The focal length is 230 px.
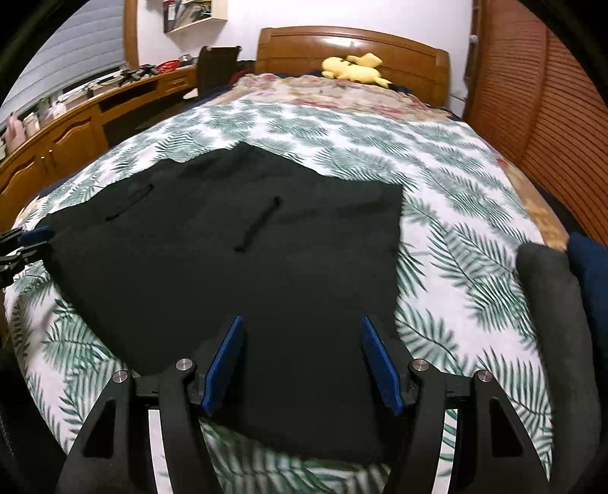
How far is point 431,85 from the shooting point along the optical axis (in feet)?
4.125

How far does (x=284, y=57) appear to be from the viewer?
1332 mm

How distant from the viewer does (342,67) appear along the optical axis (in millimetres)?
1287
